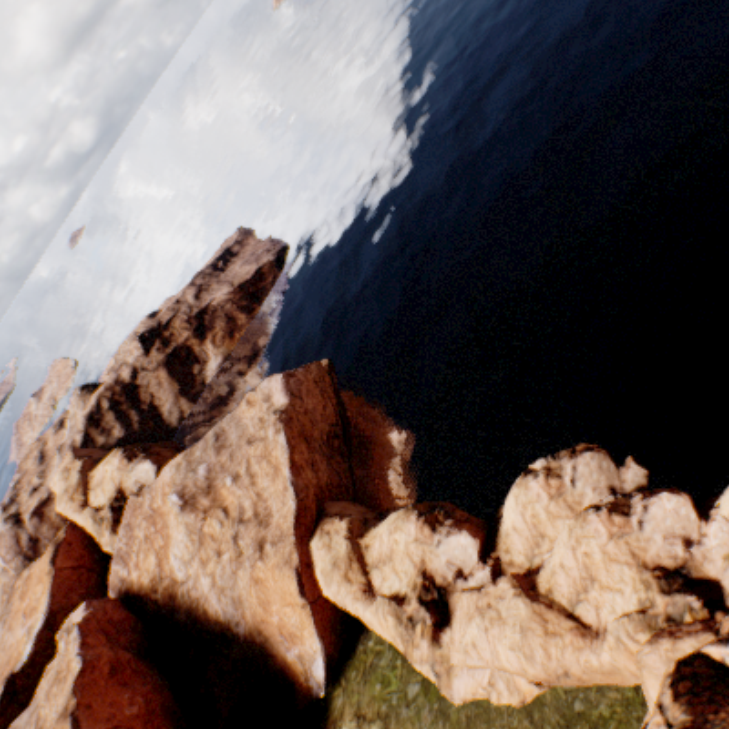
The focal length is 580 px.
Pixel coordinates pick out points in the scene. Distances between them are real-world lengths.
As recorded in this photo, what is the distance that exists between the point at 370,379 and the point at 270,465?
11.4m

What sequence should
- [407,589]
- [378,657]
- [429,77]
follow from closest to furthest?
[407,589]
[378,657]
[429,77]

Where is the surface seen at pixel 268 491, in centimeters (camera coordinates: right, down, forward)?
(-683, 913, 4573)

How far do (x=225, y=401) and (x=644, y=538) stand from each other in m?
56.4

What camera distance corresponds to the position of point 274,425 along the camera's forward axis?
148ft

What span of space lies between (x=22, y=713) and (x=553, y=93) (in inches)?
2741

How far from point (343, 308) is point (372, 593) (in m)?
32.0

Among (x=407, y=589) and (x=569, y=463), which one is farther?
(x=407, y=589)

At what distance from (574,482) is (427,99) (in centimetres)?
5330

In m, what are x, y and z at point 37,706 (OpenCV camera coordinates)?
(-25.96, 27.14, 53.80)

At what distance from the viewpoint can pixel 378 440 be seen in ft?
155

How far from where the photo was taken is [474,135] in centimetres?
5557

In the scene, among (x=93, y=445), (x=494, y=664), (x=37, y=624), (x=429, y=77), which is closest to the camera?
(x=494, y=664)

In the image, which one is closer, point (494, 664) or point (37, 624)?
point (494, 664)

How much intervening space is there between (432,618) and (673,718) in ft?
49.8

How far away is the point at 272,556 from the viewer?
41697 mm

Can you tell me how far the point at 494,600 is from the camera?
29.4m

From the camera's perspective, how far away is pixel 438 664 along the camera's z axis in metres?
31.1

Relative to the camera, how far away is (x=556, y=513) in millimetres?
30927

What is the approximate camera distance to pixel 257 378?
69.7 meters

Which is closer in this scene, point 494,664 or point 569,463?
point 494,664

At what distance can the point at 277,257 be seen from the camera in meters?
78.6

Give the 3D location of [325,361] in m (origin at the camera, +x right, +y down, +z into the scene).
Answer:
(-3.32, -0.52, 54.09)
